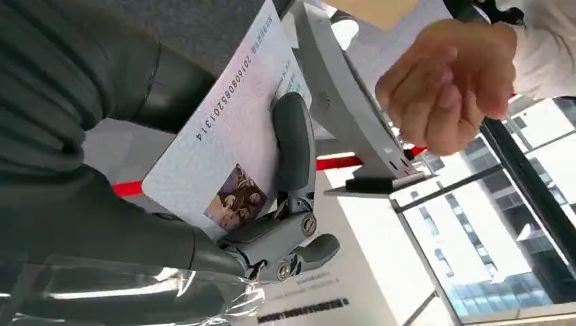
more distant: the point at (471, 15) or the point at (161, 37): the point at (161, 37)
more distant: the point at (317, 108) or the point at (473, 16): the point at (317, 108)
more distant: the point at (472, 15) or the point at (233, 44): the point at (233, 44)
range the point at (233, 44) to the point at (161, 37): 15 inches
